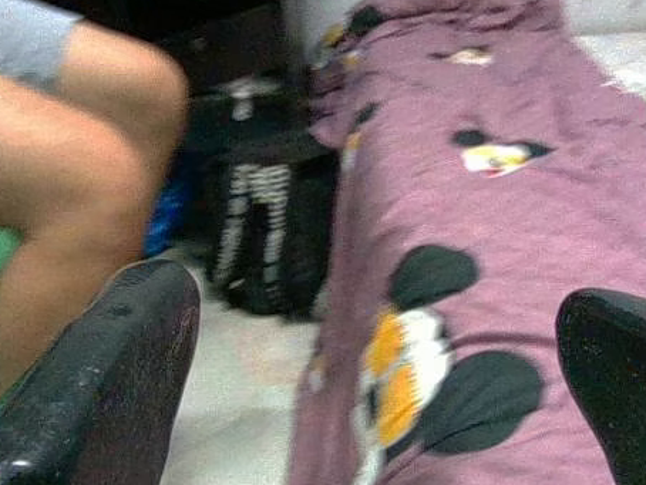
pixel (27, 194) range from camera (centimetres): 53.8
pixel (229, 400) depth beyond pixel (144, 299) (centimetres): 91.8
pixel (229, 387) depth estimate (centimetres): 102.6
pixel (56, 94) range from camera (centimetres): 73.1
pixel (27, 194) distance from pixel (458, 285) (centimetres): 40.1
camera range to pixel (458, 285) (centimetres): 51.9
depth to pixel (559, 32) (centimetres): 125.6
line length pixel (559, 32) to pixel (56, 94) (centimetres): 103.4
